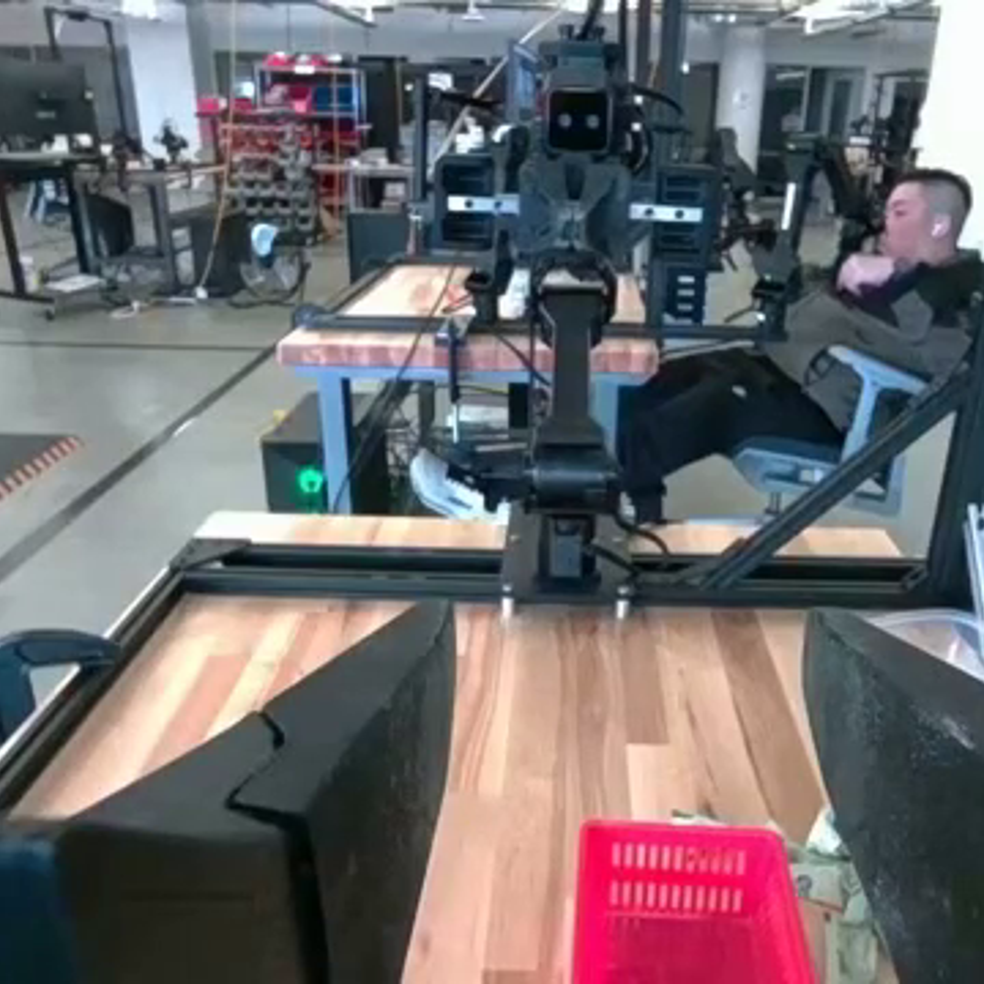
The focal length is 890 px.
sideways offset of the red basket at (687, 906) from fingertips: 5.8 centimetres right
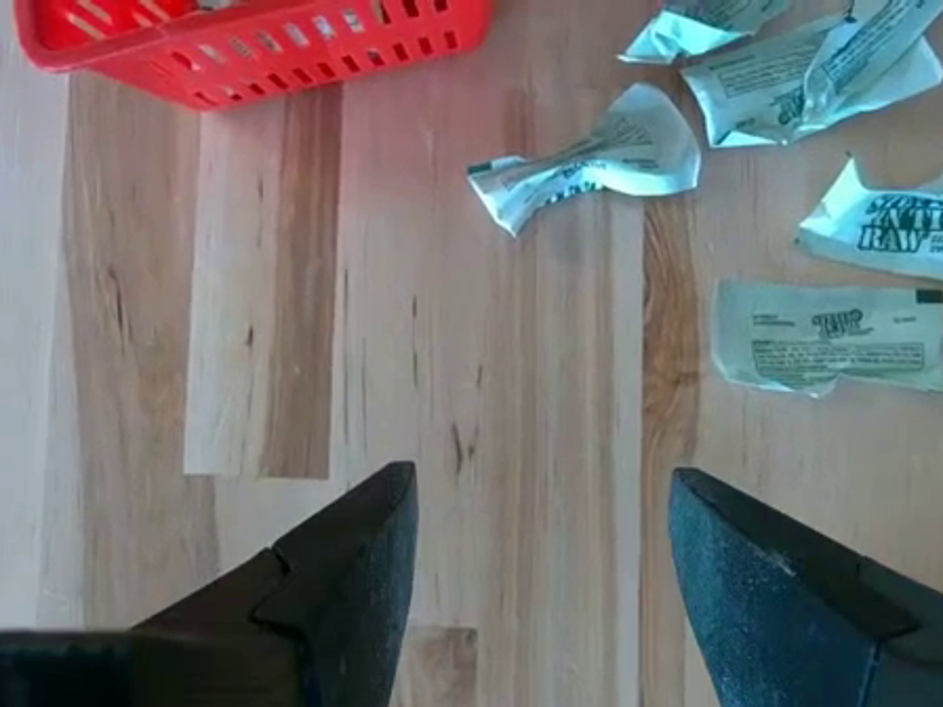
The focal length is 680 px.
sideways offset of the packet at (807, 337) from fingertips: 7.5 centimetres right
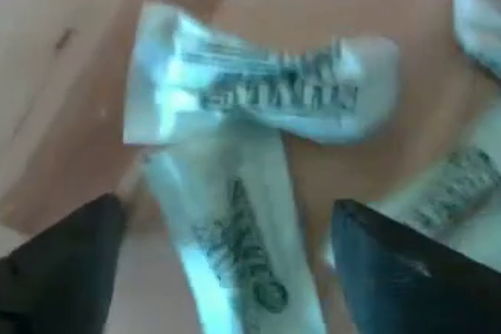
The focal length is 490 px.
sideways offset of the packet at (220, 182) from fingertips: 0.3 centimetres left
